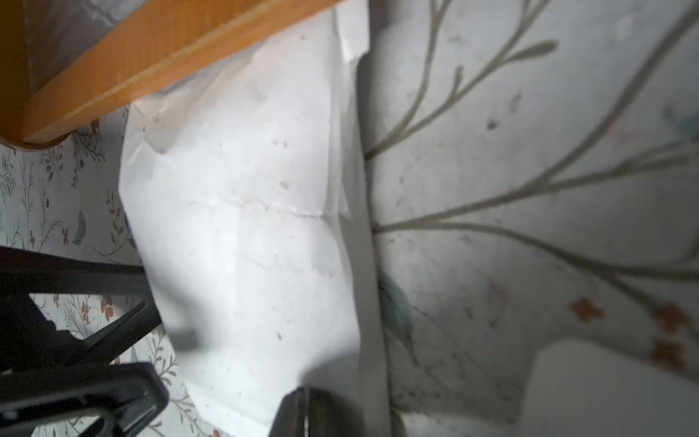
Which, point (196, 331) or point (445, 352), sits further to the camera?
point (196, 331)

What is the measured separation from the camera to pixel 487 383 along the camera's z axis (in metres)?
0.073

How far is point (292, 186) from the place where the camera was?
82 millimetres

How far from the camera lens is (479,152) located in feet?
0.230

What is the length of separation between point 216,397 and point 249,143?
0.275 ft

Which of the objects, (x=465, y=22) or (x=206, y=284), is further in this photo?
(x=206, y=284)

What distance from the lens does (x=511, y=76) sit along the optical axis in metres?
0.066

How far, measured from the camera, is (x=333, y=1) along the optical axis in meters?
0.066

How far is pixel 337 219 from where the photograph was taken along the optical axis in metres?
0.079

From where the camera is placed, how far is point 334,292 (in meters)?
0.082

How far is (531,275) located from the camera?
68 mm

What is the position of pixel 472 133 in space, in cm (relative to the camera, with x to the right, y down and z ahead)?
(2.3, -1.5, 7.0)

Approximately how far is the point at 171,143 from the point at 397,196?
66 millimetres

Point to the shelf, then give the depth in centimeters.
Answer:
(232, 4), 6.8 centimeters

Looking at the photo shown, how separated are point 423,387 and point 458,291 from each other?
2.3 cm

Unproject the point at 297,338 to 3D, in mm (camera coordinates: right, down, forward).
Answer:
(-14, 30, 90)

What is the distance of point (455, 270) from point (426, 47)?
43 mm
